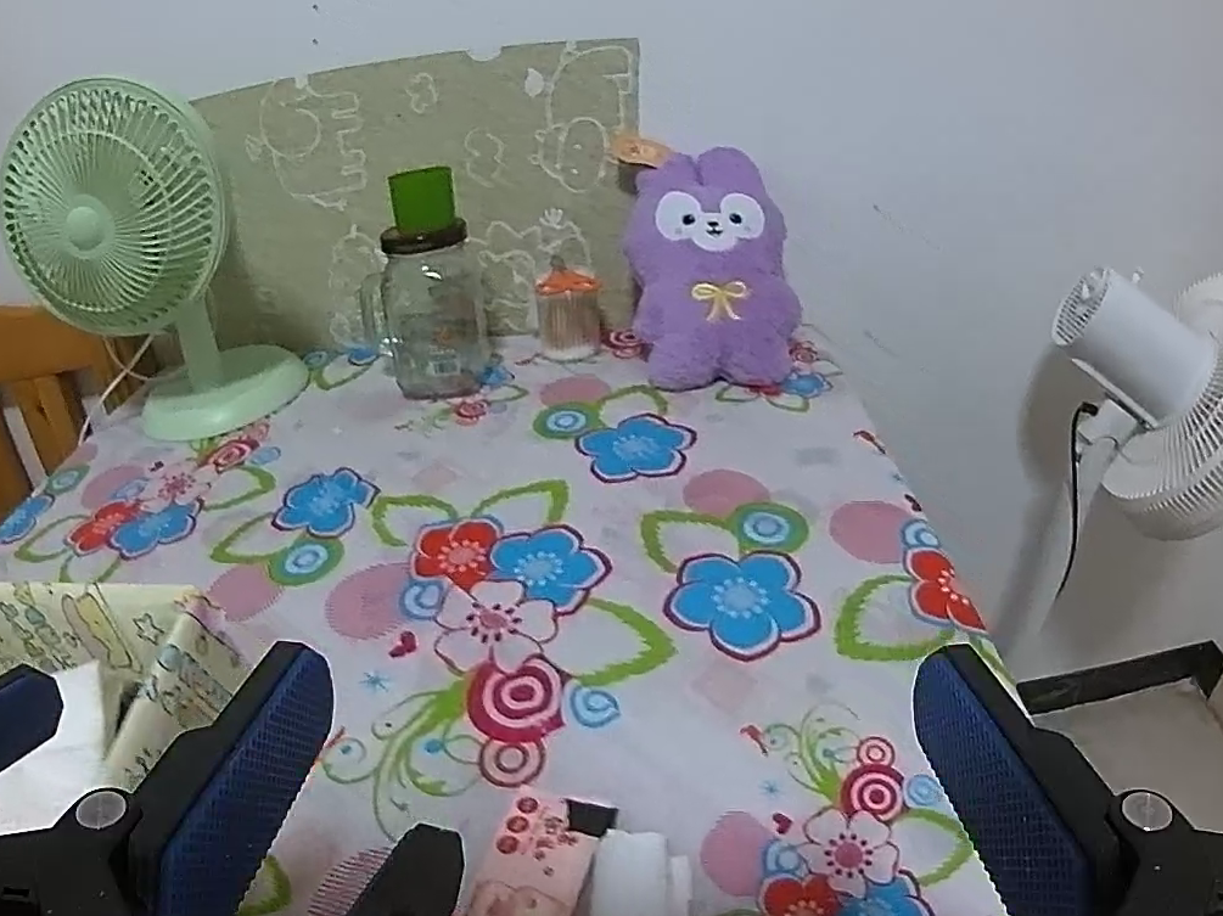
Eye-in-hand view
1. What does the purple plush bunny seen at 703,232 measure across in m? Use a full sentence.
The purple plush bunny seen at 703,232 is approximately 0.122 m in width.
2. Find the distance between the white fan seen at 1211,381 and the camera. In m, please. Use a full sentence.
Along the camera's viewing axis, the white fan seen at 1211,381 is 0.539 m out.
